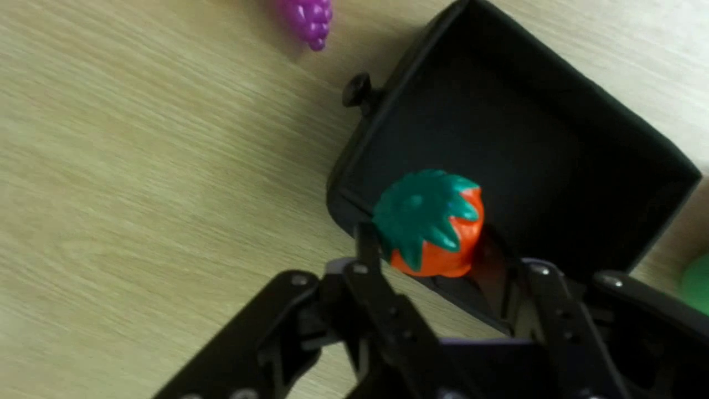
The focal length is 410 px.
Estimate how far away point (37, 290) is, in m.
0.307
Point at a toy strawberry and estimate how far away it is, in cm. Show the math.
Location: (432, 221)
Edges: (416, 276), (438, 169)
Size in the image = sqrt((438 - 416)^2 + (276 - 169)^2) = 109 px
Real size: about 4.4 cm
Distance from the camera = focal length * real size / size in the image = 410 * 4.4 / 109 = 16.6 cm
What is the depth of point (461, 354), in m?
0.091
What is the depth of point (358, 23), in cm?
26.9
